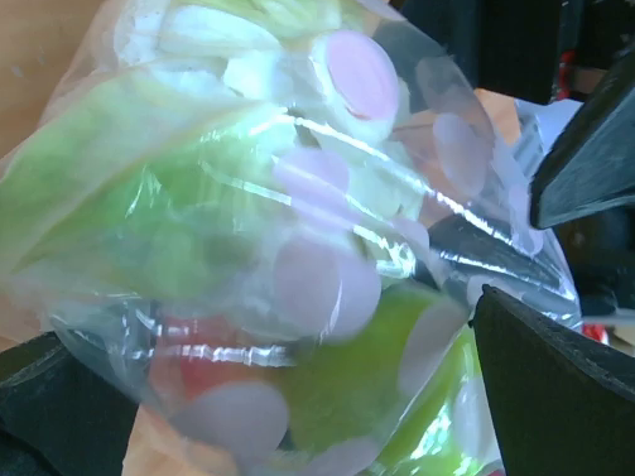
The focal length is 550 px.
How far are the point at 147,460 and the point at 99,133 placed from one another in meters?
0.168

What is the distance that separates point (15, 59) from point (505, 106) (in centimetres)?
53.0

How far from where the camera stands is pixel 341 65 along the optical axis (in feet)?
0.473

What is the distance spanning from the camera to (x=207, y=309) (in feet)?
0.384

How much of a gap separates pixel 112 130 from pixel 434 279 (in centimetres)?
8.6

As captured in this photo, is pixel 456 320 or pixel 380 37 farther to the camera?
pixel 380 37

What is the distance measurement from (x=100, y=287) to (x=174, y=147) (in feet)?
0.108

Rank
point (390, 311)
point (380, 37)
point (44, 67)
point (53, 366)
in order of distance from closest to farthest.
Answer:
point (53, 366) → point (390, 311) → point (380, 37) → point (44, 67)

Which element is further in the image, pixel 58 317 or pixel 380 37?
pixel 380 37

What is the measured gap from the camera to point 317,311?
124 mm

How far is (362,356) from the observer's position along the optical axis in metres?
0.130

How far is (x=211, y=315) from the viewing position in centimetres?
11.7

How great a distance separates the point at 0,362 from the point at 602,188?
0.143 meters

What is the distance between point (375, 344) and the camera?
132 millimetres

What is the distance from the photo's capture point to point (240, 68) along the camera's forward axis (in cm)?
12.8

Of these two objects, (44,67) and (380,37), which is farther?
(44,67)

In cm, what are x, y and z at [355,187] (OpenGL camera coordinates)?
(0.9, 1.2, -13.2)

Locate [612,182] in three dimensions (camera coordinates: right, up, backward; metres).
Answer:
(0.079, 0.015, -0.144)

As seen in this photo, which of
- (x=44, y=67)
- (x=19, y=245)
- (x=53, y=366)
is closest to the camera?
(x=53, y=366)

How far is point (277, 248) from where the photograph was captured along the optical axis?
120 millimetres

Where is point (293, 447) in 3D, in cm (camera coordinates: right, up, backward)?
(-0.5, -4.7, -12.3)

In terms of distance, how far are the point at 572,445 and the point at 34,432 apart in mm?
88

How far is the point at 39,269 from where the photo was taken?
0.112m
